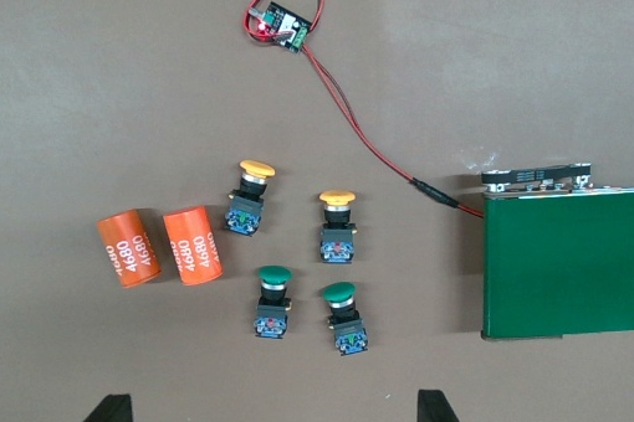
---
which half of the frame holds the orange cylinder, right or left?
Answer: Left
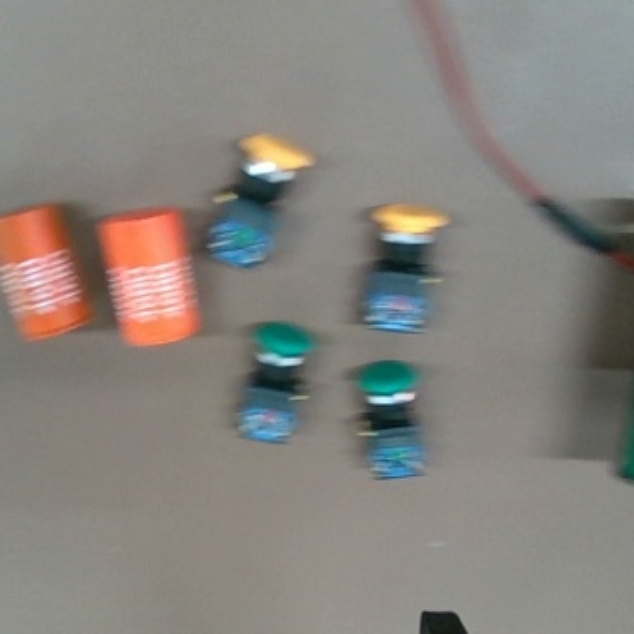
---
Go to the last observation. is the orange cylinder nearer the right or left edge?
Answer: Left
